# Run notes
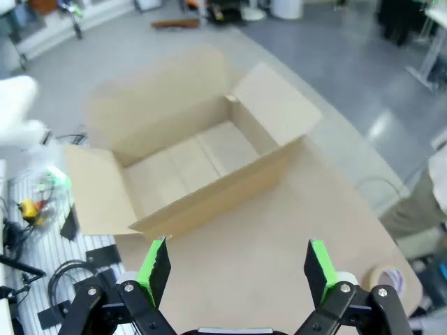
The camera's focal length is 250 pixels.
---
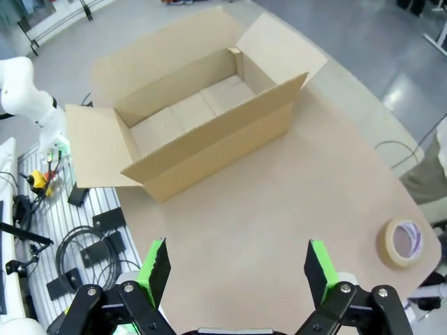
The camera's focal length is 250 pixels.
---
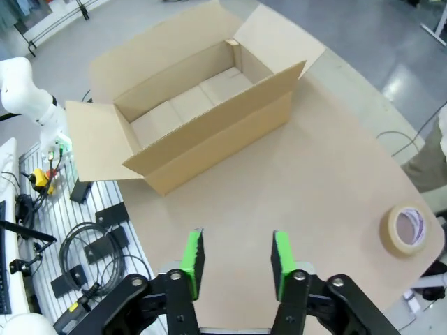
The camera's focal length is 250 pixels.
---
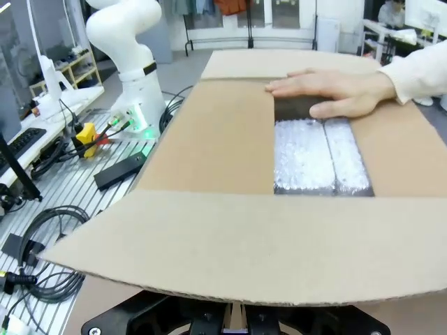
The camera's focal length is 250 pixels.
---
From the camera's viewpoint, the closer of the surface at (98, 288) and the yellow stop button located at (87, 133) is the surface at (98, 288).
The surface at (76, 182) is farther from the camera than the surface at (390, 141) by 15.1 inches.
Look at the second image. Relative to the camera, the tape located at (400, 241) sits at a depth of 17.1 inches.
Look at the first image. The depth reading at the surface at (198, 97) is 24.9 inches.
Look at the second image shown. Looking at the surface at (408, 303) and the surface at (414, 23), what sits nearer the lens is the surface at (408, 303).
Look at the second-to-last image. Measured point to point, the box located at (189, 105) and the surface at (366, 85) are 65.1 inches apart.
